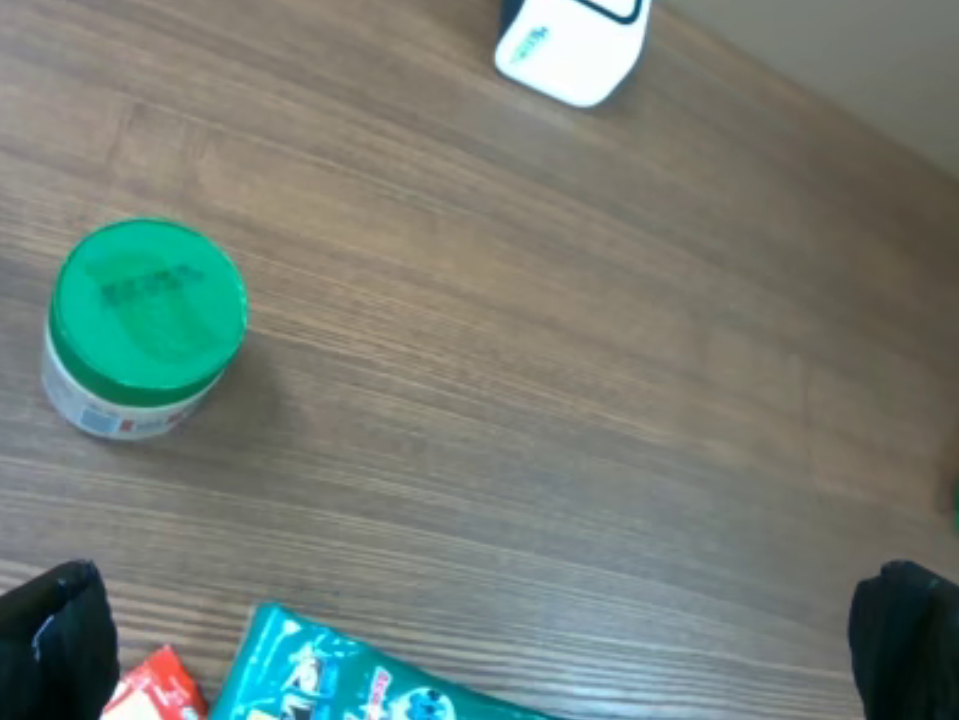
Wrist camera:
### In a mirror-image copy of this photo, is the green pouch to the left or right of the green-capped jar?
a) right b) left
b

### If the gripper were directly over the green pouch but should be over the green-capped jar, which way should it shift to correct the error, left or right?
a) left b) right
a

